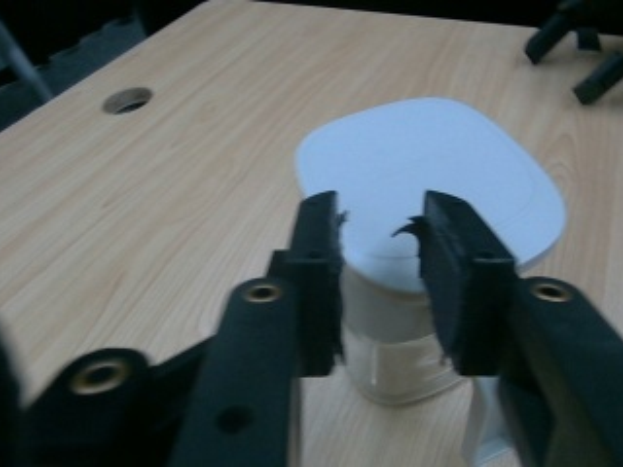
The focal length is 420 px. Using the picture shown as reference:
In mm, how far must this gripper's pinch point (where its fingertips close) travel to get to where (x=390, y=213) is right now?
34

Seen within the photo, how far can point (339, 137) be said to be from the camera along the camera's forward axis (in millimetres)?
178

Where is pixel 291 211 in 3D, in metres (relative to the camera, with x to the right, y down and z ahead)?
(-0.013, -0.016, 0.299)

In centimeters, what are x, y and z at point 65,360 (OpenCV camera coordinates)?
(-13.6, 7.1, 24.7)

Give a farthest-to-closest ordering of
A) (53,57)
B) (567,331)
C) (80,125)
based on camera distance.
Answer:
(53,57), (80,125), (567,331)

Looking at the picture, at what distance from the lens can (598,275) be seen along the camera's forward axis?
0.226 m

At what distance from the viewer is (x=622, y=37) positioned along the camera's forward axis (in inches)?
15.32

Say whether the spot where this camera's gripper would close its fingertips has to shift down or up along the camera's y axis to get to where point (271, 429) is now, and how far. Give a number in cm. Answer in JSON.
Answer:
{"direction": "down", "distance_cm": 2.1}

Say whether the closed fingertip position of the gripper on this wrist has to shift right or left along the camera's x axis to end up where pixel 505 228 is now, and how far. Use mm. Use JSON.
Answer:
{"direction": "right", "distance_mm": 45}

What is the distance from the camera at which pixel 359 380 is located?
0.204 metres

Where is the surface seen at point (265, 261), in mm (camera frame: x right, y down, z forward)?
(-28, 18, 272)

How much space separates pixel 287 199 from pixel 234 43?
278 millimetres

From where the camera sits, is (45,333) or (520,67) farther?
(520,67)

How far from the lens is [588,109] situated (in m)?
0.326

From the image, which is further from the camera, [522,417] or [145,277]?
[145,277]

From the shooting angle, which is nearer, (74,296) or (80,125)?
(74,296)

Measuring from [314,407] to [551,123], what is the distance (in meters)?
0.282

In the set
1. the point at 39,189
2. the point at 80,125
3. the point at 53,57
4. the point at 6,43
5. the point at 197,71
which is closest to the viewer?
the point at 39,189

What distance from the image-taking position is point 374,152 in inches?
6.64

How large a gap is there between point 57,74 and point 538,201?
8.220 ft

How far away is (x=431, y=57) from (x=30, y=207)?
1.242ft

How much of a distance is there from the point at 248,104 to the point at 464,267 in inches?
14.09

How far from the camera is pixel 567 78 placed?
14.14 inches

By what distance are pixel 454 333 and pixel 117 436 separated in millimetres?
59

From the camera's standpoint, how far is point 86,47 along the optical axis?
227.0 centimetres

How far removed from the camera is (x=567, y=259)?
236 mm

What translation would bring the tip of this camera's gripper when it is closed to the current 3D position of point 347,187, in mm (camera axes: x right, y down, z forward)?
(-6, -19, 49)
